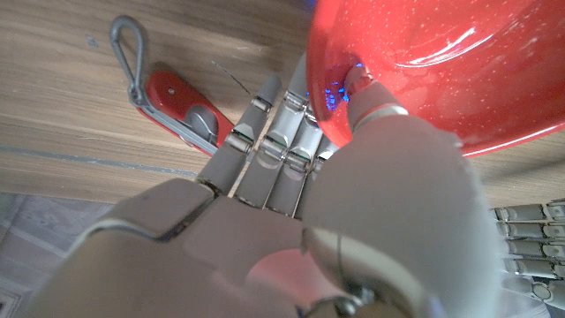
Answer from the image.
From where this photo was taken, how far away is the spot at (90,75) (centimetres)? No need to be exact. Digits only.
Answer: 16
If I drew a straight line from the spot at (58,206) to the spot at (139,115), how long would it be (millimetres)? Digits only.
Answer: 503
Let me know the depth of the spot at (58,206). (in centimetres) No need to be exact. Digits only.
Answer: 47
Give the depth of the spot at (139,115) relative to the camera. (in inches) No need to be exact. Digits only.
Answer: 8
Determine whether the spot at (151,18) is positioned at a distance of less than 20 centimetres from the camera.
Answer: Yes.
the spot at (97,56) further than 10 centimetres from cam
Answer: Yes.
